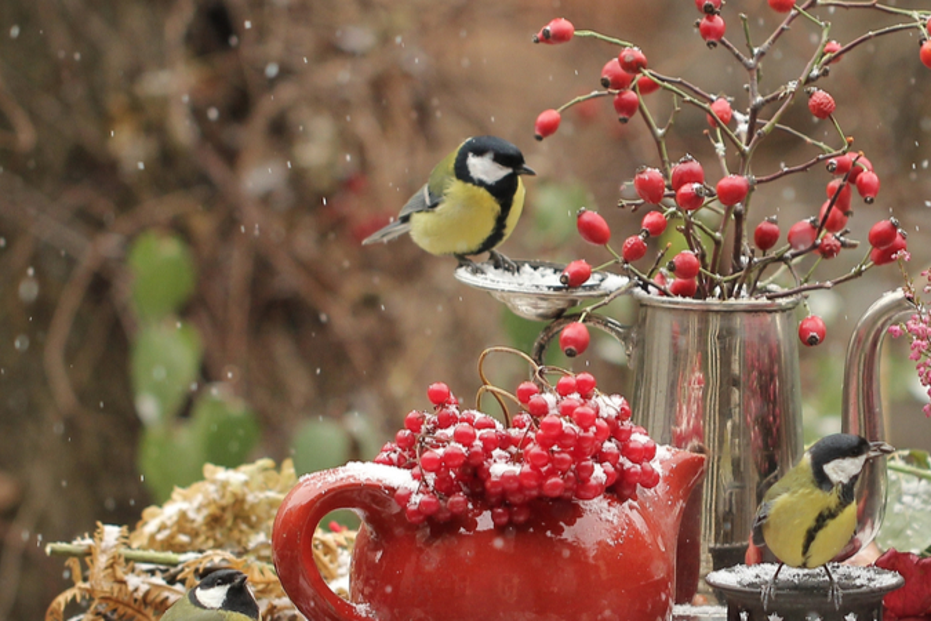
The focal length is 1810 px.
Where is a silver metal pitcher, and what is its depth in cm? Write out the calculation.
Location: (741, 407)
Endpoints: (633, 294), (866, 543)
Apparent size = √((866 - 633)² + (543 - 294)²) = 341 px
True size ≈ 20.7 cm
Distance = focal length × true size / apparent size = 1810 × 20.7 / 341 = 109.9 cm
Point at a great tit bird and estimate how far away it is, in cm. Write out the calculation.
Location: (466, 203)
Endpoints: (364, 242), (520, 159)
Apparent size = √((520 - 364)² + (242 - 159)²) = 177 px
True size ≈ 11.4 cm
Distance = focal length × true size / apparent size = 1810 × 11.4 / 177 = 116.6 cm
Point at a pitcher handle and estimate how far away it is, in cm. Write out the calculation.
Location: (868, 402)
Endpoints: (858, 547), (887, 293)
Apparent size = √((887 - 858)² + (547 - 293)²) = 256 px
True size ≈ 15.9 cm
Distance = focal length × true size / apparent size = 1810 × 15.9 / 256 = 112.4 cm
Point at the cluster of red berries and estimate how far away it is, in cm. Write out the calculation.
Location: (520, 454)
Endpoints: (375, 460), (653, 440)
Apparent size = √((653 - 375)² + (460 - 440)²) = 279 px
True size ≈ 14.7 cm
Distance = focal length × true size / apparent size = 1810 × 14.7 / 279 = 95.4 cm
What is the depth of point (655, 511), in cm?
100.1
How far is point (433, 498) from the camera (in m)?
0.943
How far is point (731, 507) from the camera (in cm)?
109.8
